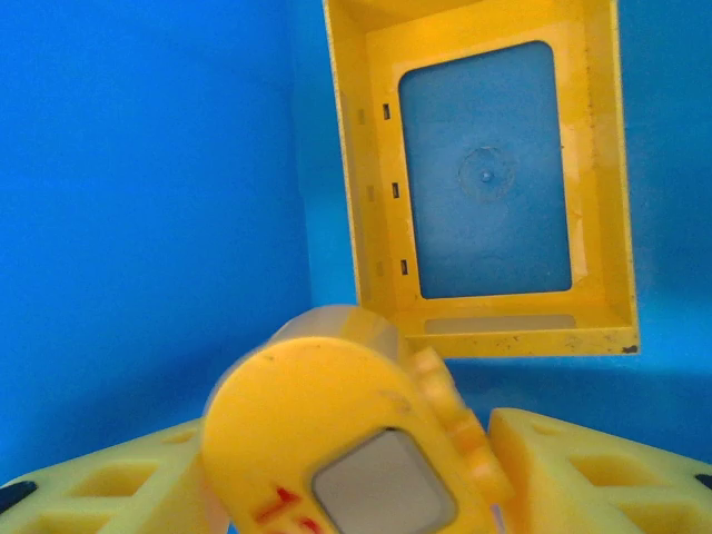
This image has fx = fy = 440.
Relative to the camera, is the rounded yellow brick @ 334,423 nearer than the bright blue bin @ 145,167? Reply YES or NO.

YES

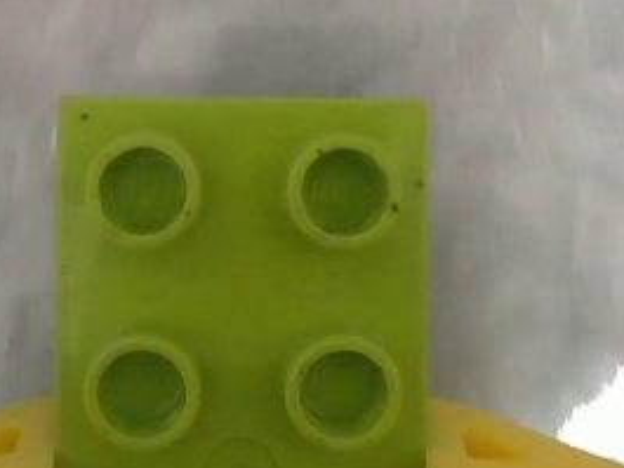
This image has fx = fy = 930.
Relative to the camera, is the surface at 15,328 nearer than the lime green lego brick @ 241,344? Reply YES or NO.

NO

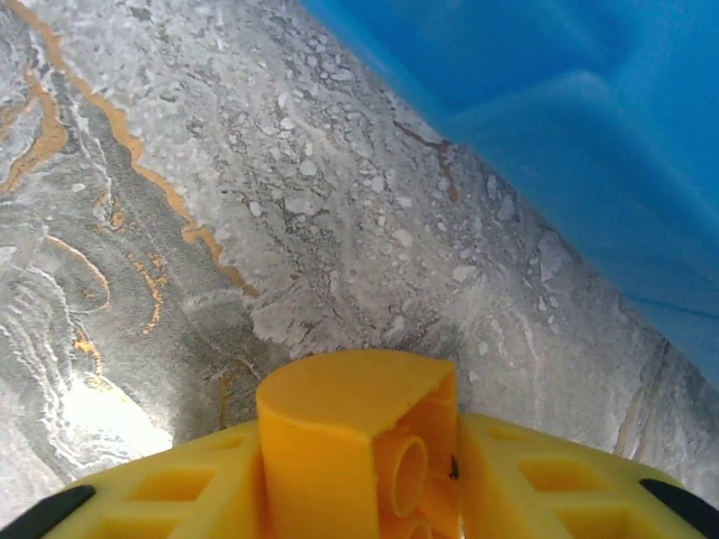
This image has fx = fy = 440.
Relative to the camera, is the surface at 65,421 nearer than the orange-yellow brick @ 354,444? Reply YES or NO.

NO

